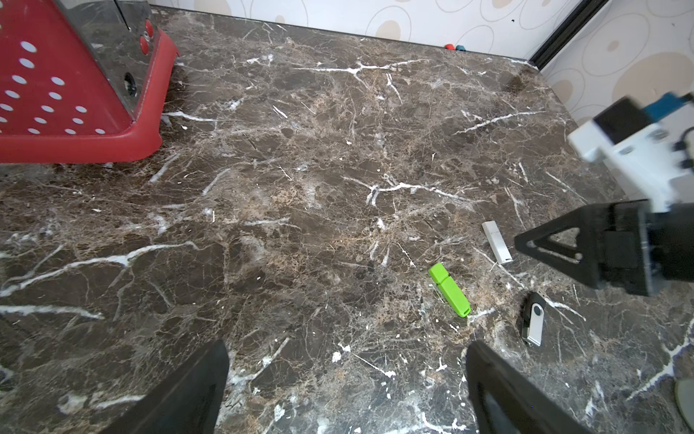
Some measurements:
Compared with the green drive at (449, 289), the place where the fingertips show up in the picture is lower.
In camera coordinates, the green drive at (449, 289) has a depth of 28.3 cm.
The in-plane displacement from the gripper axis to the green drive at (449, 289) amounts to 12.3 cm right and 11.0 cm down.
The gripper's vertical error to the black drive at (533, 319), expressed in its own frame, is 14.7 cm down.
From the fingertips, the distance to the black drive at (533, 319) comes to 30.8 cm.
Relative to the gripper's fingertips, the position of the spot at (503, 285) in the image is higher.
